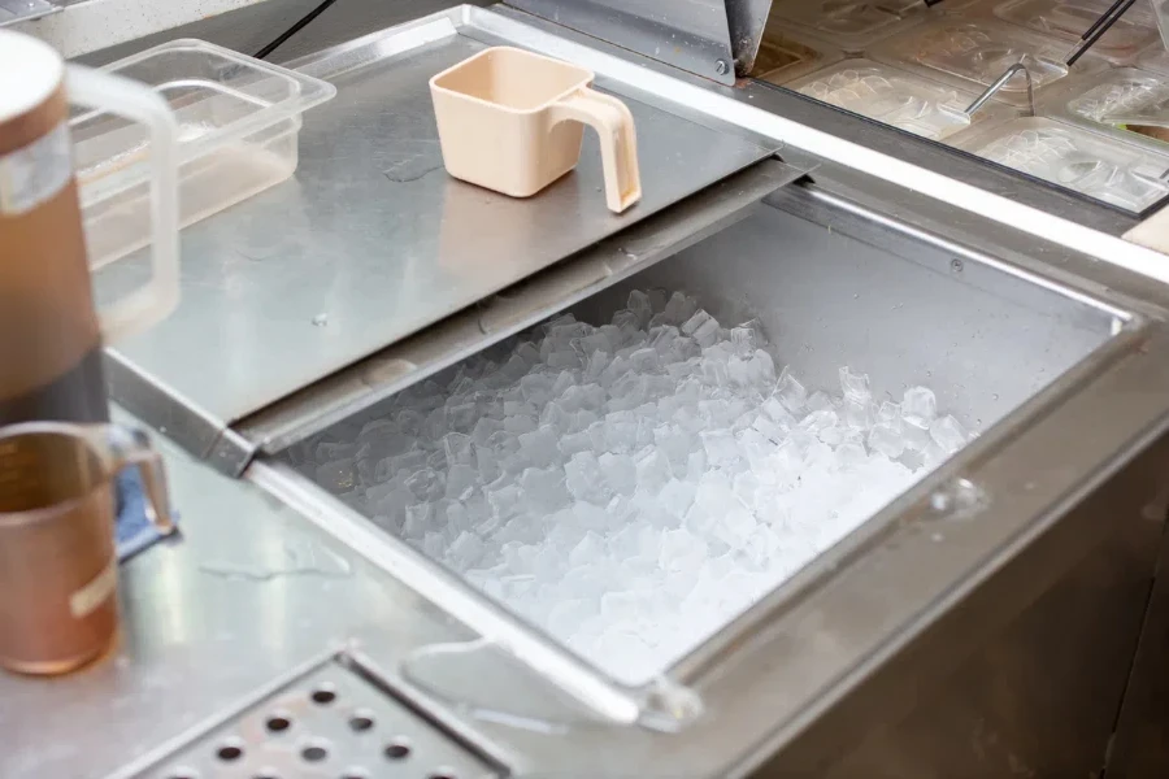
Query: What's the end-to-end length of the ice bin?
a) 7 feet b) 4 feet c) 2 feet d) 14 feet
Result: c
Query: Give me the range from the camera to the ice bin.
a) 3 feet b) 5 feet
Result: b
Query: Confirm or deny: the beige plastic scoop is wider than 0.17 feet.
a) No b) Yes
Result: b
